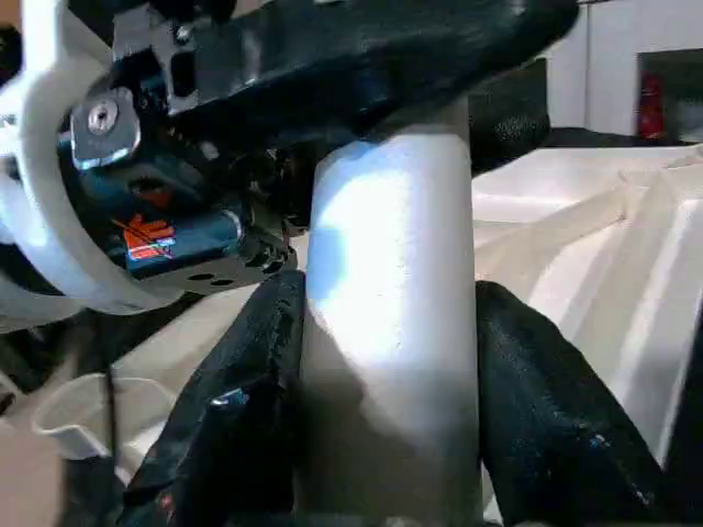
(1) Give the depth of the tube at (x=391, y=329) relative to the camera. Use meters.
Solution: 0.089
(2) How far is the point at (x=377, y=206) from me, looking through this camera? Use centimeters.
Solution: 9.7
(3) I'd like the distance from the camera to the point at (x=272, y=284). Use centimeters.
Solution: 9.9
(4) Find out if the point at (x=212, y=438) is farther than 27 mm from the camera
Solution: yes
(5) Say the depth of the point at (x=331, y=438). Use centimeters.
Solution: 8.7
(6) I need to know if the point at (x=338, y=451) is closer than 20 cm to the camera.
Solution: yes
